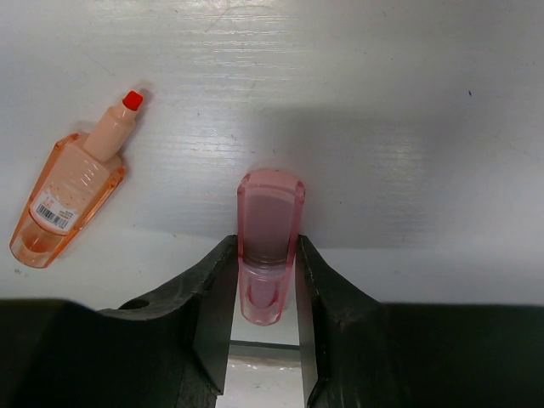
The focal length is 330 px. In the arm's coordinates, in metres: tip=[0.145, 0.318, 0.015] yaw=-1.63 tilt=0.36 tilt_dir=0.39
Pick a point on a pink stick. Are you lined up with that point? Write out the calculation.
Pink stick: at (270, 207)
Spot straight below the gripper: (266, 244)
Offset right in the image ≈ 0.004 m
Offset up in the image ≈ 0.023 m
Image right, in the arm's axes = (cos(yaw), sin(yaw)) = (cos(-1.63), sin(-1.63)) = (-0.059, -0.998)
Image up, in the arm's axes = (-sin(yaw), cos(yaw)) = (0.998, -0.059)
Move = offset right × image right + offset up × image up = 0.004 × (-0.059, -0.998) + 0.023 × (0.998, -0.059) = (0.023, -0.005) m
Target = tip + move = (0.145, 0.318) + (0.023, -0.005) = (0.168, 0.313) m
Length of the move = √(0.023² + (-0.005)²) = 0.024 m
Lined up (within 0.02 m)? 0.024 ≥ 0.02, so no
